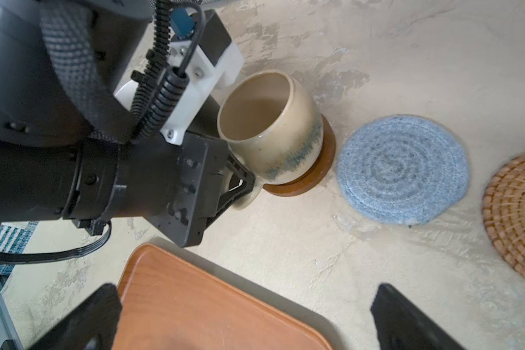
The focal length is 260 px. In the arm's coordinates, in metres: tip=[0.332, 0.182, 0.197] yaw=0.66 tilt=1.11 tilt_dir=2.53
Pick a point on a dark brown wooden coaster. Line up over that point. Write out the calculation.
Dark brown wooden coaster: pixel (323, 164)
Spot straight below the gripper: (350, 316)
Gap right in the image: about 0.002 m
Gap up in the image: about 0.134 m
Image right, in the arm's axes = (cos(yaw), sin(yaw)) = (cos(0.66), sin(0.66)) = (0.790, 0.613)
Image up, in the arm's axes = (-sin(yaw), cos(yaw)) = (-0.613, 0.790)
Move = gap right * image right + gap up * image up = 0.002 * (0.790, 0.613) + 0.134 * (-0.613, 0.790) = (-0.081, 0.107) m
Goal = tip + move = (0.332, 0.182) + (-0.081, 0.107) = (0.251, 0.289) m
Distance to move = sqrt((-0.081)^2 + 0.107^2) = 0.134 m
Lined up before the move (within 0.02 m)? 0.134 >= 0.02, so no
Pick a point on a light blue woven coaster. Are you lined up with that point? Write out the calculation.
Light blue woven coaster: pixel (402, 168)
Spot straight below the gripper: (350, 316)
Gap right in the image: about 0.073 m
Gap up in the image: about 0.110 m
Image right, in the arm's axes = (cos(yaw), sin(yaw)) = (cos(0.66), sin(0.66)) = (0.790, 0.613)
Image up, in the arm's axes = (-sin(yaw), cos(yaw)) = (-0.613, 0.790)
Move = gap right * image right + gap up * image up = 0.073 * (0.790, 0.613) + 0.110 * (-0.613, 0.790) = (-0.010, 0.132) m
Goal = tip + move = (0.332, 0.182) + (-0.010, 0.132) = (0.322, 0.314) m
Distance to move = sqrt((-0.010)^2 + 0.132^2) = 0.132 m
Lined up (within 0.02 m)? 0.132 >= 0.02, so no
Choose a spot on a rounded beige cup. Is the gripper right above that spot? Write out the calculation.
Rounded beige cup: pixel (275, 125)
Spot straight below the gripper: (350, 316)
Gap right in the image: about -0.012 m
Gap up in the image: about 0.127 m
Image right, in the arm's axes = (cos(yaw), sin(yaw)) = (cos(0.66), sin(0.66)) = (0.790, 0.613)
Image up, in the arm's axes = (-sin(yaw), cos(yaw)) = (-0.613, 0.790)
Move = gap right * image right + gap up * image up = -0.012 * (0.790, 0.613) + 0.127 * (-0.613, 0.790) = (-0.087, 0.093) m
Goal = tip + move = (0.332, 0.182) + (-0.087, 0.093) = (0.245, 0.275) m
Distance to move = sqrt((-0.087)^2 + 0.093^2) = 0.127 m
Lined up (within 0.02 m)? 0.127 >= 0.02, so no
